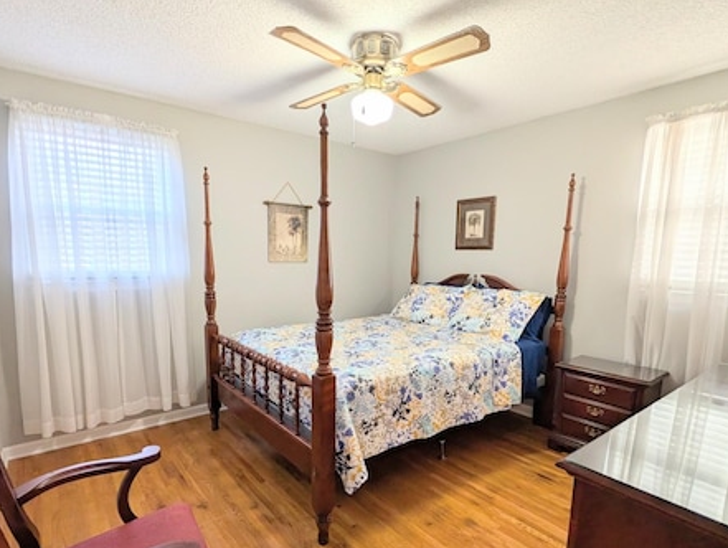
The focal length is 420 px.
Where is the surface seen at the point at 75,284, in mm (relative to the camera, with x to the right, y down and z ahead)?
(-1947, 86, 2785)

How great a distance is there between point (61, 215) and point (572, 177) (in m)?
3.55

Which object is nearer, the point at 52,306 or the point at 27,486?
the point at 27,486

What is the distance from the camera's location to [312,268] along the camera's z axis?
13.4 feet

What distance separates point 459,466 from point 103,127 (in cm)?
331

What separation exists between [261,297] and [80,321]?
55.9 inches

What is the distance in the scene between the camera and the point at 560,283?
3208mm

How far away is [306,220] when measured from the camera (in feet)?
13.3

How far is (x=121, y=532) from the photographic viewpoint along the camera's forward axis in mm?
1282

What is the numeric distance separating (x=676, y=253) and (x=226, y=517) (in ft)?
10.2

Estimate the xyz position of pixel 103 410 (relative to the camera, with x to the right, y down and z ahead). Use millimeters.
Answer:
(-1902, 1003, 2925)

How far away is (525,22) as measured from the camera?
211 cm

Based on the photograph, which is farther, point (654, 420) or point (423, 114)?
point (423, 114)

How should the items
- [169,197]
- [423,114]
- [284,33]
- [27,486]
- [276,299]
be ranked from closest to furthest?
[27,486]
[284,33]
[423,114]
[169,197]
[276,299]

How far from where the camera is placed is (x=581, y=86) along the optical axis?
9.44 ft

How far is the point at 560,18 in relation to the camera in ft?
6.81

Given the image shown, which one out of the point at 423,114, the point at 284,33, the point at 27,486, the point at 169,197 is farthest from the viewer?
the point at 169,197

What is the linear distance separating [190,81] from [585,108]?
2764 mm

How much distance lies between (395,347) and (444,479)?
91 centimetres

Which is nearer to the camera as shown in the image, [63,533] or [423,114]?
[63,533]

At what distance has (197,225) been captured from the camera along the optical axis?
133 inches

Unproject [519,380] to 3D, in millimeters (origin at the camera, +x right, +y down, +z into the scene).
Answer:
(1116, 782, 2982)

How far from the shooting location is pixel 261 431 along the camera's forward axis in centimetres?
244
